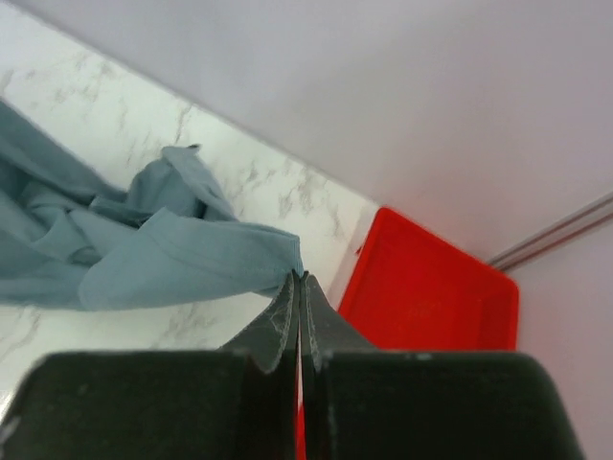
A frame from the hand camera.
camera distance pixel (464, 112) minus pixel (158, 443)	51.3 centimetres
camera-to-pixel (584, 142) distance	51.0 centimetres
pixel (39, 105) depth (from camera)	61.1 centimetres
